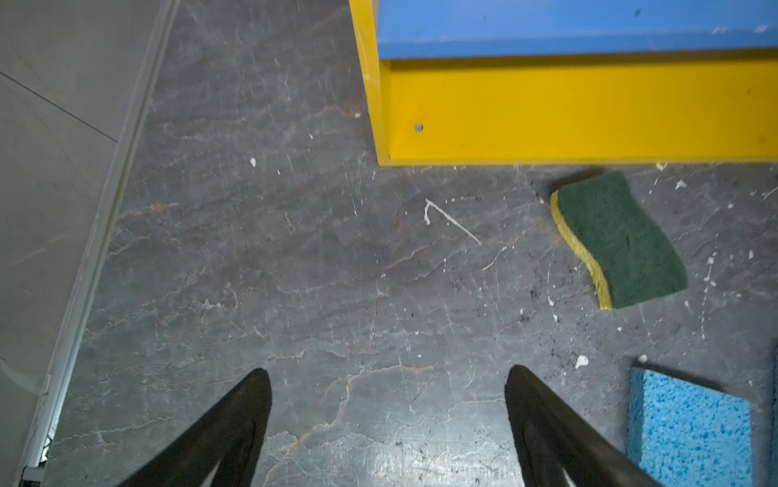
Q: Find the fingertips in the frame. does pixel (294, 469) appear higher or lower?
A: Lower
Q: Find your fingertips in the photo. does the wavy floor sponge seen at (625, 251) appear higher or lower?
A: Higher
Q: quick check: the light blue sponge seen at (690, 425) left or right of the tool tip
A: Right
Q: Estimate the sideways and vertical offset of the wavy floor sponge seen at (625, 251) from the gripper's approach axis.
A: Right by 21 cm, down by 3 cm
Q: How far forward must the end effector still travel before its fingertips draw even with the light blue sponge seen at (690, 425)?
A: 6 cm
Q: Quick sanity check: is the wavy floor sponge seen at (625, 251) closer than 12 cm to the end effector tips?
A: No
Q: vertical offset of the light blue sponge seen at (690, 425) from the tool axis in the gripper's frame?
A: Down by 13 cm
